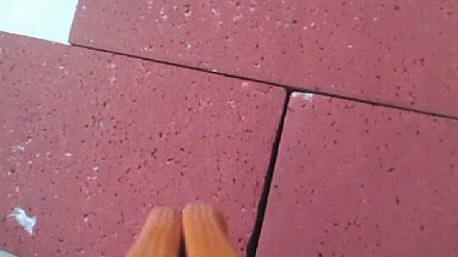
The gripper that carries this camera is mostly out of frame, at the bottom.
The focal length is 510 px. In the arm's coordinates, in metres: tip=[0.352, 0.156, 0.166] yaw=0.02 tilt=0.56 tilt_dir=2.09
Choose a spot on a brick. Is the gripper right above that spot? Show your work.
Brick: at (388, 249)
Spot straight below the gripper: (261, 207)
Gap right in the image ≈ 0.058 m
Gap up in the image ≈ -0.016 m
Image right, in the arm's axes = (cos(yaw), sin(yaw)) = (cos(0.02), sin(0.02)) = (1.000, 0.020)
Image up, in the arm's axes = (-sin(yaw), cos(yaw)) = (-0.020, 1.000)
Move = gap right × image right + gap up × image up = 0.058 × (1.000, 0.020) + (-0.016) × (-0.020, 1.000) = (0.058, -0.015) m
Target = tip + move = (0.352, 0.156) + (0.058, -0.015) = (0.410, 0.141) m
Distance to move = √(0.058² + (-0.015)²) = 0.060 m
Lined up (within 0.02 m)? 0.060 ≥ 0.02, so no
